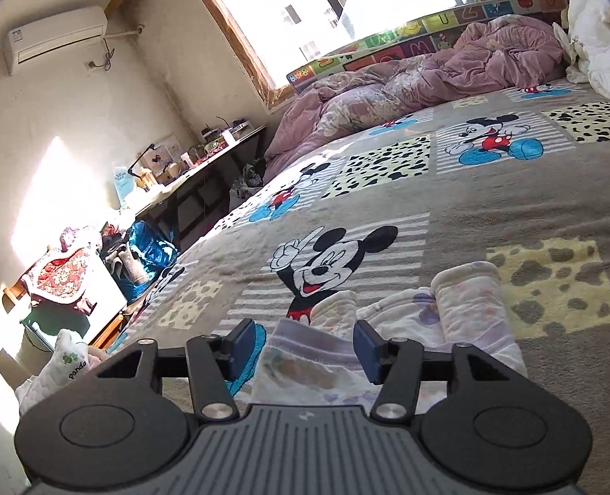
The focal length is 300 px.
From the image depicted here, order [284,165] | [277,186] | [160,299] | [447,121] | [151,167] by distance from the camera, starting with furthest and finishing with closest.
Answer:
[151,167] > [284,165] > [277,186] > [447,121] > [160,299]

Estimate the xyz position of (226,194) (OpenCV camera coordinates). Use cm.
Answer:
(-62.6, -42.2, 227.6)

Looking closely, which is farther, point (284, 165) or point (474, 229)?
point (284, 165)

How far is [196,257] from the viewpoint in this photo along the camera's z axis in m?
0.816

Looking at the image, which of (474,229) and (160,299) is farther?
(160,299)

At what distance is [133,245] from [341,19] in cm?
164.1

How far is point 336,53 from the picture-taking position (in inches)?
54.44

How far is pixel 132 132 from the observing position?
172.5 centimetres

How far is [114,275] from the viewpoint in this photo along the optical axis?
1.148 meters

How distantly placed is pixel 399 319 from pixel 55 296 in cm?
120.3

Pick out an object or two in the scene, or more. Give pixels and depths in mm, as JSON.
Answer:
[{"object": "white cloth", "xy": [76, 363], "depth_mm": 374}]

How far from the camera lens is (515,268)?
25.8 centimetres

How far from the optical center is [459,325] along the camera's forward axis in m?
0.216

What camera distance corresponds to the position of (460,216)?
374mm

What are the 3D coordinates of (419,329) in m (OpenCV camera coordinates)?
(0.103, 0.073, 0.245)

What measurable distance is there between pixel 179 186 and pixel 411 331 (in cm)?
131.5

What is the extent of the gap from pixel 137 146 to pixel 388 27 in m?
1.760

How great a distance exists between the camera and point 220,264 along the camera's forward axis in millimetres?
665
